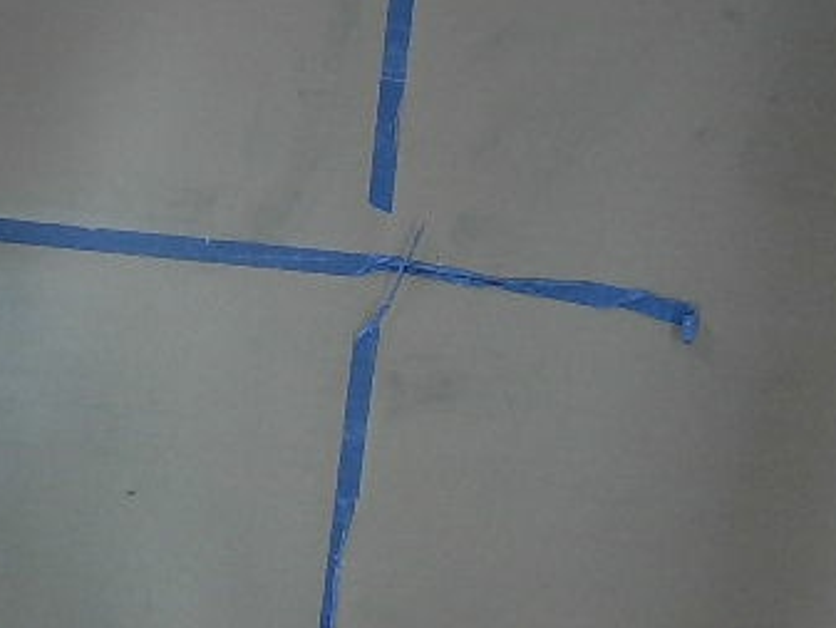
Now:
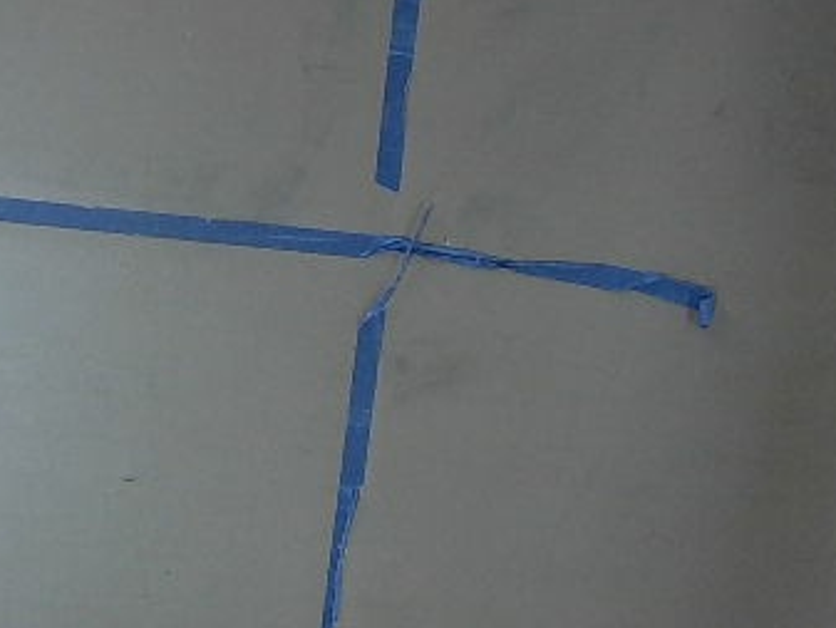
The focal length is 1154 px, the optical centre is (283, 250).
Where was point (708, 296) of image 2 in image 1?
[691, 313]
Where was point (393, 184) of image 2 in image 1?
[385, 205]
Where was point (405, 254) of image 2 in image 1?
[398, 273]
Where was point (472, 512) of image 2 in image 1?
[465, 523]
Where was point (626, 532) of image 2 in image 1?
[614, 542]
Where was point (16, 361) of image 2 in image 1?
[21, 377]
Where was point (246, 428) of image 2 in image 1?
[245, 442]
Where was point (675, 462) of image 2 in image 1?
[662, 474]
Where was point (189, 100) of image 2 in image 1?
[189, 125]
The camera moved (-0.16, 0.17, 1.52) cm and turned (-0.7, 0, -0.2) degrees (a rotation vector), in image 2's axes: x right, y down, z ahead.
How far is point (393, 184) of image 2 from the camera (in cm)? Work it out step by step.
Same point in image 1: (385, 205)
Lens distortion: small
Without the rotation = (385, 205) rotated by (0.7, 0, 0.2) degrees = (385, 191)
Shift in x = 385 − 393 = -8 px, too small to triangulate
Depth by eye ≈ 45.9 cm
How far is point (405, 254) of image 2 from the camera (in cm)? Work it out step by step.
Same point in image 1: (398, 273)
Lens distortion: small
Without the rotation = (398, 273) rotated by (0.7, 0, 0.2) degrees = (398, 259)
Shift in x = 398 − 405 = -7 px, too small to triangulate
Depth by eye ≈ 46.4 cm
